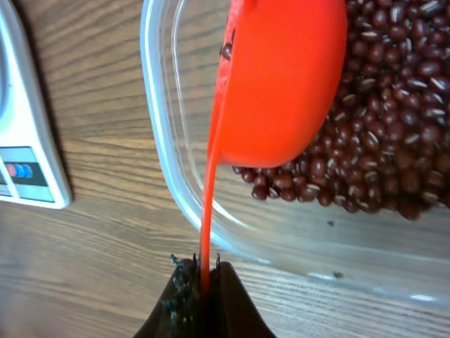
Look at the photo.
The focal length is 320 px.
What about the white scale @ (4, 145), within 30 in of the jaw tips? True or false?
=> True.
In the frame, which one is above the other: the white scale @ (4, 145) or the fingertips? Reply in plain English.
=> The white scale @ (4, 145) appears above the fingertips in the frame.
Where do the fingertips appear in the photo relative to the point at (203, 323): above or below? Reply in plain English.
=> The fingertips appear above the point at (203, 323) in the photo.
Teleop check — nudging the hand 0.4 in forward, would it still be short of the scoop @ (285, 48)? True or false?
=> True.
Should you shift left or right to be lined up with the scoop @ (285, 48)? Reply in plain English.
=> In this image, the scoop @ (285, 48) sits on the gripper's right.
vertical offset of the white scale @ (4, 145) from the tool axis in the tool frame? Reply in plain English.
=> The up/down move of the end effector in its own frame that lines it up with the white scale @ (4, 145) is 1.4 in down.
